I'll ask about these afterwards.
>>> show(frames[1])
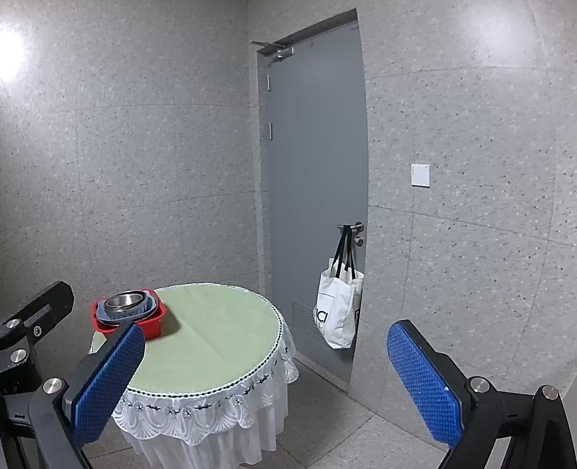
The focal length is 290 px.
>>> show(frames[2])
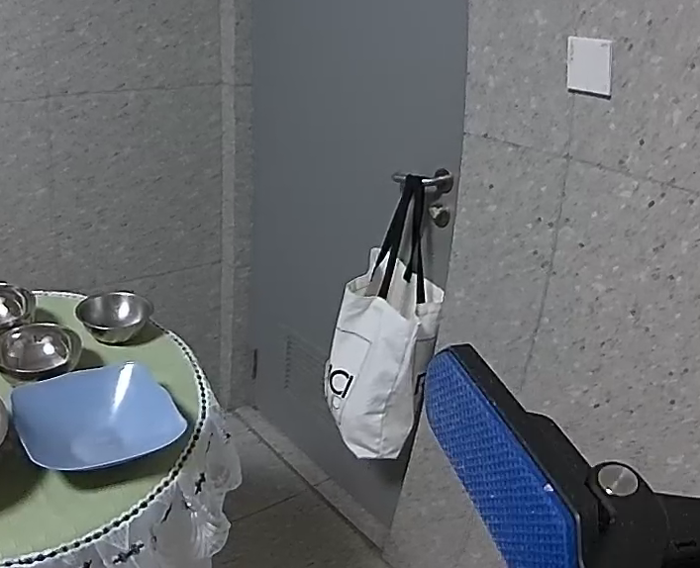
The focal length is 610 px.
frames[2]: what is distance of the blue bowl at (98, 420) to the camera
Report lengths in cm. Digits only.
69
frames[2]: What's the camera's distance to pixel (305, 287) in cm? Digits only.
178
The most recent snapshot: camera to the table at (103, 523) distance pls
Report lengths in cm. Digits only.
57
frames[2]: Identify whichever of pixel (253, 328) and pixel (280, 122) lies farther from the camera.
pixel (253, 328)
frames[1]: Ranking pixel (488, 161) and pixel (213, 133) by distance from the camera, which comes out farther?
pixel (213, 133)
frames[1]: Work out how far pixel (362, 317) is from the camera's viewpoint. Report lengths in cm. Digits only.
152
